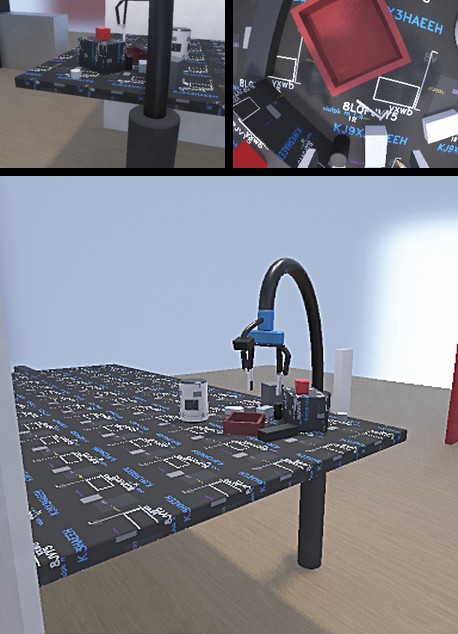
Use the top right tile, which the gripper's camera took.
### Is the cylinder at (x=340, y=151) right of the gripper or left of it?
left

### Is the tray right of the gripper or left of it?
left

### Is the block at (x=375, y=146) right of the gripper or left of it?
right

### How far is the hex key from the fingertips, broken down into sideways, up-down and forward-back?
1.0cm to the right, 1.7cm up and 7.0cm forward

